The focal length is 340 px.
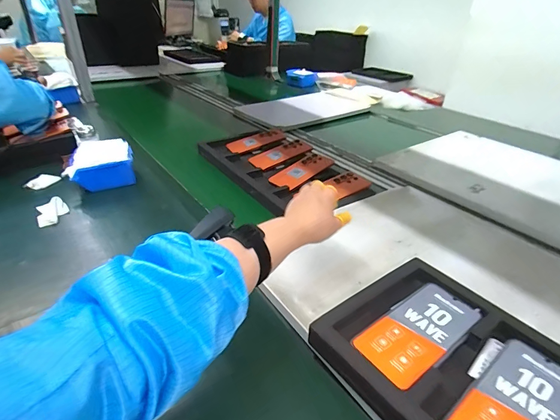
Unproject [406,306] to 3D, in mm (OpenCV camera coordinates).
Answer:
(167, 126, 450)

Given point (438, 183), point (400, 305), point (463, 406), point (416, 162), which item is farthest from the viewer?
point (416, 162)

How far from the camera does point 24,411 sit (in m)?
0.176

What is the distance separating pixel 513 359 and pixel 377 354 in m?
0.154

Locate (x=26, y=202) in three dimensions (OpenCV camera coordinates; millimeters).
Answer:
(-540, -17, 722)

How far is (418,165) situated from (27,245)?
3.004 feet

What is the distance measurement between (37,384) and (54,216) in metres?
0.583

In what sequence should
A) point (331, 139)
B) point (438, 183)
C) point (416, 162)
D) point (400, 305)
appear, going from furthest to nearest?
point (331, 139) → point (416, 162) → point (438, 183) → point (400, 305)

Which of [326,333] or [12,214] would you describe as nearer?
[326,333]

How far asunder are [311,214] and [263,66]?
169.8 centimetres

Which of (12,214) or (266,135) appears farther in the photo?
(266,135)

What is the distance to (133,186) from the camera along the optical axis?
784 millimetres

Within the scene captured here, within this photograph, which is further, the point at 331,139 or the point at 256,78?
the point at 256,78

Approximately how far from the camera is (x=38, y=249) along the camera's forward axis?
2.110 ft

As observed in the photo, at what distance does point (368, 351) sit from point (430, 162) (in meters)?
0.697

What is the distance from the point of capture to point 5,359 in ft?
0.638

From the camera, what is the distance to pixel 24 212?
2.276ft

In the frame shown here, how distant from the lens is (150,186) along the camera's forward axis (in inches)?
31.06

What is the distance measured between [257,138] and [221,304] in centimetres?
77.6

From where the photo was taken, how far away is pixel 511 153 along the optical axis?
1.046 meters

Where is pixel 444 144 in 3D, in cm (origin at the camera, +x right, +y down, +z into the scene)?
(50.8, -20.2, 105.3)

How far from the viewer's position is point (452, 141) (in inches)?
42.23

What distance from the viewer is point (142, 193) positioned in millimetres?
774
